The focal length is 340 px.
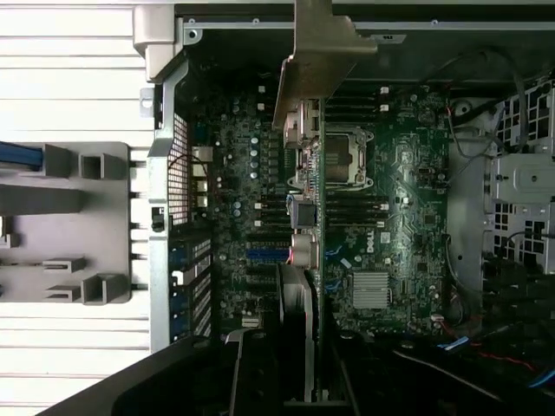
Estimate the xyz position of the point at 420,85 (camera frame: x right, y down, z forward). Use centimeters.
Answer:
(17.2, -15.3, 40.7)

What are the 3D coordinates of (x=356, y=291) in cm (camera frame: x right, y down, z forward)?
(9.7, 9.6, 41.4)

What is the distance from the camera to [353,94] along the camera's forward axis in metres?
0.407

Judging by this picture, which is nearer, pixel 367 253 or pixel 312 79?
pixel 312 79

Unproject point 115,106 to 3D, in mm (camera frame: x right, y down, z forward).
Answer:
(-206, -136, 435)

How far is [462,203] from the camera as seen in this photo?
41.9 centimetres

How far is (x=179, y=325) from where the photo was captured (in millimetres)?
307

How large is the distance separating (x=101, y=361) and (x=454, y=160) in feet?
1.702

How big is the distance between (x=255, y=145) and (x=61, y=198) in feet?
0.776

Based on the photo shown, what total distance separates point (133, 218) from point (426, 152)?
0.376 meters

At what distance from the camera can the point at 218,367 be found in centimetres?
9.8

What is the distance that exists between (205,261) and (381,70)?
287 mm

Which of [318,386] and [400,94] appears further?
[400,94]

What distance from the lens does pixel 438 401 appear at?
9.1cm

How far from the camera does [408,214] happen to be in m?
0.413

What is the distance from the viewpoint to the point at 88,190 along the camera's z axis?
43.4 centimetres

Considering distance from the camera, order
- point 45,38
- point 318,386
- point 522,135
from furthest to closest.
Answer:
point 45,38 > point 522,135 > point 318,386

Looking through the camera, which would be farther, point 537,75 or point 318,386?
point 537,75

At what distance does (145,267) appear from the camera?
0.442 meters

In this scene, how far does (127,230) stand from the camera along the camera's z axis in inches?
17.15

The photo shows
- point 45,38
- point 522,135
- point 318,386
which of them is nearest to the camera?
point 318,386

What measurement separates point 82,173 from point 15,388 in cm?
31.0
